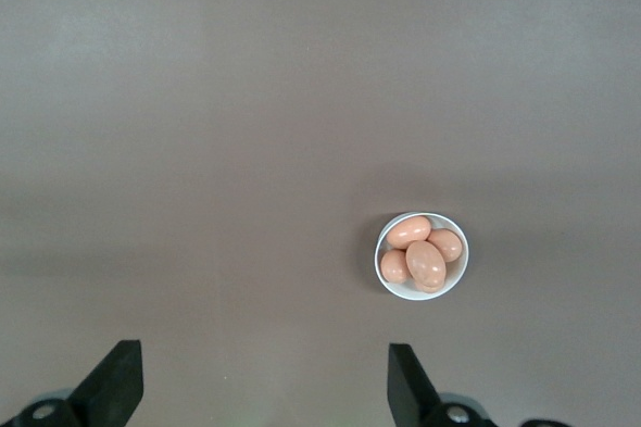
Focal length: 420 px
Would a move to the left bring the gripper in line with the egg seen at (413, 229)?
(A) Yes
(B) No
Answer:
B
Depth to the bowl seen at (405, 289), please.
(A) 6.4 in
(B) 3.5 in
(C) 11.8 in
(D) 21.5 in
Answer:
D
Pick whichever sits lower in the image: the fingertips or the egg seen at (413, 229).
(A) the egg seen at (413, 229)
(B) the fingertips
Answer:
B
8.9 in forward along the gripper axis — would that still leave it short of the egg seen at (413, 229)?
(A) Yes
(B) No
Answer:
A
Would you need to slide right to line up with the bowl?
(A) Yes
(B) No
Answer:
A
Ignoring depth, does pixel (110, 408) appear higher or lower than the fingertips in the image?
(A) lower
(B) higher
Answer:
A
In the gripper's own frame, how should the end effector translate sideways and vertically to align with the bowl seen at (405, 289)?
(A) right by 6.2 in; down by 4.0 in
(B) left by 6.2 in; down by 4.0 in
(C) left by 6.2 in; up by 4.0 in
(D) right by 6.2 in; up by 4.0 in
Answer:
A
